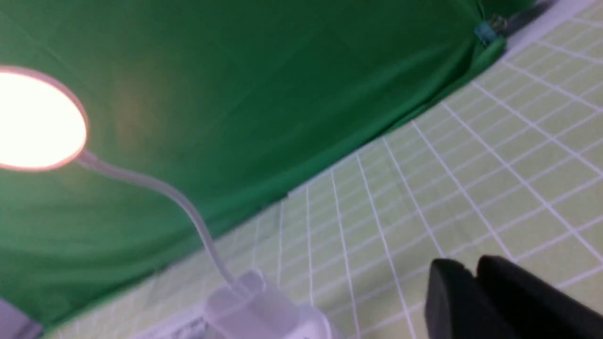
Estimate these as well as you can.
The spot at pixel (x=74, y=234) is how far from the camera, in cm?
I'd say 72.9 cm.

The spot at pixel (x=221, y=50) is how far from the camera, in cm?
I'd say 58.8 cm.

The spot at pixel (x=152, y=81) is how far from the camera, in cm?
I'd say 60.3 cm.

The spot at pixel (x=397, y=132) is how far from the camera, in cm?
I'd say 63.8 cm.

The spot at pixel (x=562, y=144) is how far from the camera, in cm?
I'd say 41.2 cm.

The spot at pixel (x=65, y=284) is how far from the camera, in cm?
I'd say 79.1 cm.

